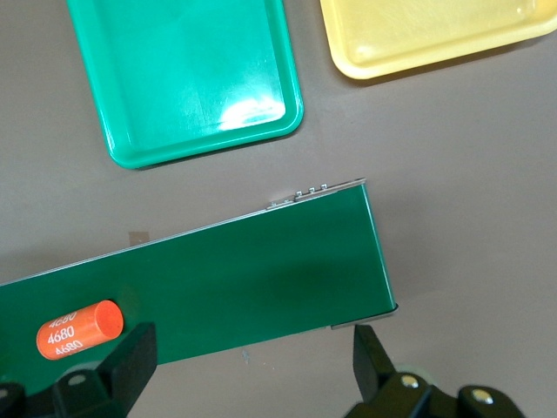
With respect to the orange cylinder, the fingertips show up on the right side of the frame.
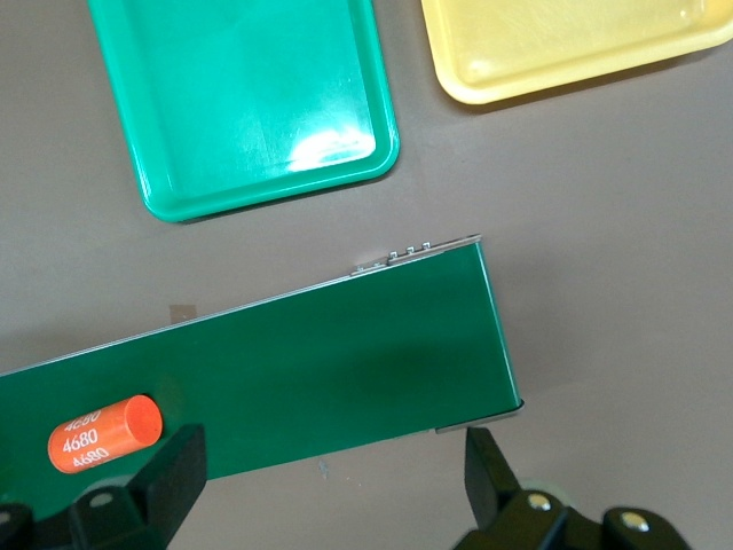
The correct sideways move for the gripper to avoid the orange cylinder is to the right.
